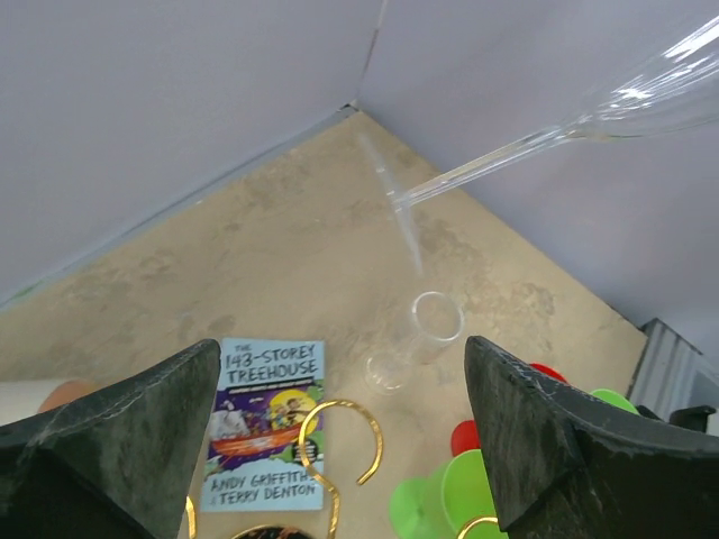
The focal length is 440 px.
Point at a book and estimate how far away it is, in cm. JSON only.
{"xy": [271, 384], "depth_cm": 53.8}
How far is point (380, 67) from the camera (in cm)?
86.6
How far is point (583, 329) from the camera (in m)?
0.756
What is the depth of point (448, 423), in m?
0.597
